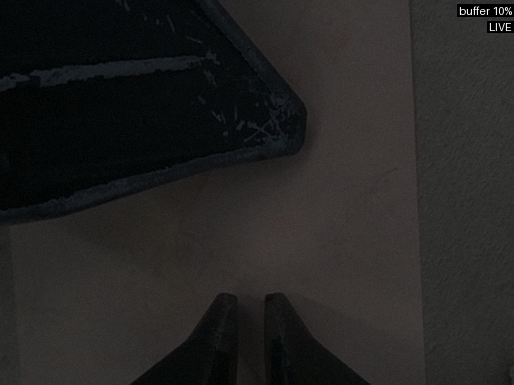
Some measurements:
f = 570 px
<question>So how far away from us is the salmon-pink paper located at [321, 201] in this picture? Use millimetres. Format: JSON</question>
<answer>{"answer_mm": 151}</answer>
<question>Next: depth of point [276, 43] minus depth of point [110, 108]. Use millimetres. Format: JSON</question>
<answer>{"answer_mm": 43}</answer>
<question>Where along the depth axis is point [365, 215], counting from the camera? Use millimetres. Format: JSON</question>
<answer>{"answer_mm": 150}</answer>
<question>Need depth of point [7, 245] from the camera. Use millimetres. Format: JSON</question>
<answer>{"answer_mm": 159}</answer>
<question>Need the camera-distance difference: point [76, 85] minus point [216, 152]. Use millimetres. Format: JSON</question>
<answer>{"answer_mm": -24}</answer>
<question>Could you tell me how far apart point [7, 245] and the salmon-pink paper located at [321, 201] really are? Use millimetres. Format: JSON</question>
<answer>{"answer_mm": 89}</answer>
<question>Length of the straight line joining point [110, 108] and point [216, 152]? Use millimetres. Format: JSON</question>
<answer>{"answer_mm": 27}</answer>
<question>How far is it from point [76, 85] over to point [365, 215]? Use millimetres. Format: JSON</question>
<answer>{"answer_mm": 81}</answer>
